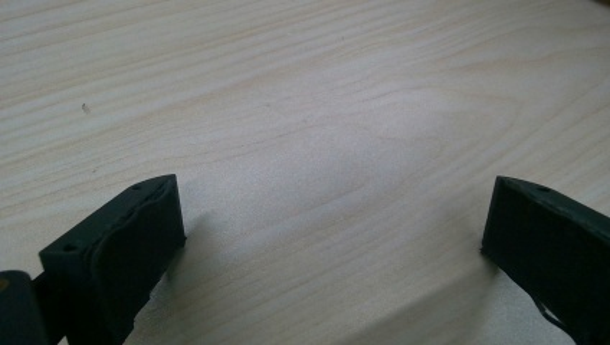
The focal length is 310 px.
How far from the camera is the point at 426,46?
0.13 meters

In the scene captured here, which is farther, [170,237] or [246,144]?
[246,144]

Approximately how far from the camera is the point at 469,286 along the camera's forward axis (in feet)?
0.29

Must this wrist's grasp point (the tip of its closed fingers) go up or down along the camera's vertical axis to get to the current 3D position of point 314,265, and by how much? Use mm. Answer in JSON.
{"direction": "down", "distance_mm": 20}

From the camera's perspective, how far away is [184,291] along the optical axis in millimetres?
90

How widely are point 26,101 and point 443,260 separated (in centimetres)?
16.3

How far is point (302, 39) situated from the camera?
0.14 meters

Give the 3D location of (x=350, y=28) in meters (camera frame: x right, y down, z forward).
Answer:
(0.020, -0.064, 0.138)

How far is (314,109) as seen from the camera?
118mm

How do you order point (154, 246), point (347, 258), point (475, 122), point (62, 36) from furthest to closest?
point (62, 36) > point (475, 122) > point (347, 258) > point (154, 246)

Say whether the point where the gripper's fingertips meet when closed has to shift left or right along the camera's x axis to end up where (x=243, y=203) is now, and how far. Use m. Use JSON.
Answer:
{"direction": "left", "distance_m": 0.029}

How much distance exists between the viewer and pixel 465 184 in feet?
0.34

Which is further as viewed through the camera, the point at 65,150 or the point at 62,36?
the point at 62,36

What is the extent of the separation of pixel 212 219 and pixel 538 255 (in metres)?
0.09

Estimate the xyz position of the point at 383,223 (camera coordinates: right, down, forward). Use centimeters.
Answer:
(2.5, 1.6, 9.8)

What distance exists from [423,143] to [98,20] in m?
0.15

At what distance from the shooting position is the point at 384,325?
0.281 ft

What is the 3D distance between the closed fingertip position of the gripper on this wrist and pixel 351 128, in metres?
0.03

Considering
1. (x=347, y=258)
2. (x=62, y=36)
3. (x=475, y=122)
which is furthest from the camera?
(x=62, y=36)

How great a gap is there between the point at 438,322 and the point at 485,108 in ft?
0.26

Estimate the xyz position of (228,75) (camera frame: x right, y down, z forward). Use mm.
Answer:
(-31, -39, 126)

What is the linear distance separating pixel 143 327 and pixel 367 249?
6.7cm

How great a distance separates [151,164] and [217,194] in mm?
27

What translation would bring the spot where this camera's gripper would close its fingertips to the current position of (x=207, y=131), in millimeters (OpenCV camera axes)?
(-45, -23, 1)

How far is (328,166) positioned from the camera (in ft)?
0.35

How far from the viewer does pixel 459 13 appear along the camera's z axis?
0.14 meters

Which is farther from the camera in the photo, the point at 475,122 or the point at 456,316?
the point at 475,122
